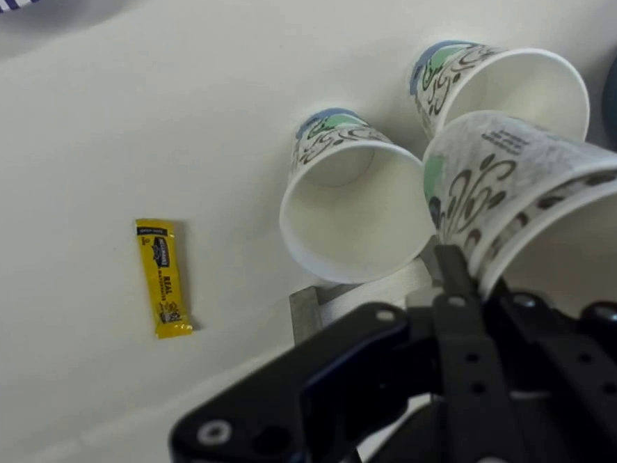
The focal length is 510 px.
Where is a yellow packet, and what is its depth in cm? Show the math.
Position in the image: (163, 278)
Edge pixels: (145, 280), (179, 274)
Size in the image = sqrt((179 - 145)^2 + (280 - 274)^2) = 35 px
Actual size: about 2.7 cm
Distance from the camera = focal length * actual size / size in the image = 510 * 2.7 / 35 = 39.3 cm
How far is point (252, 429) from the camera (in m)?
0.09
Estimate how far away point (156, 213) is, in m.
0.37
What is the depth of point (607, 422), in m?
0.08
